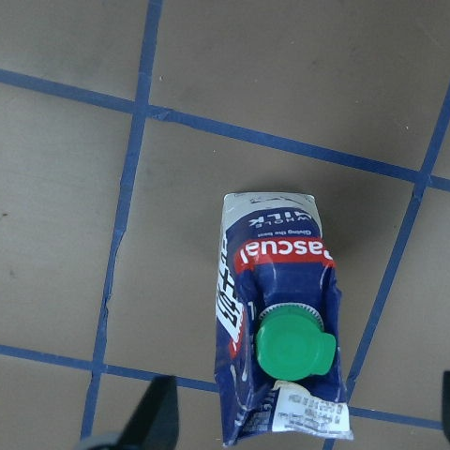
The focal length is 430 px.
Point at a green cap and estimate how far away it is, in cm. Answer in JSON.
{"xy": [294, 351], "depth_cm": 18.7}
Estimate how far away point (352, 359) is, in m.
0.41
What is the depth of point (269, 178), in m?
0.36
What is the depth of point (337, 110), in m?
0.34
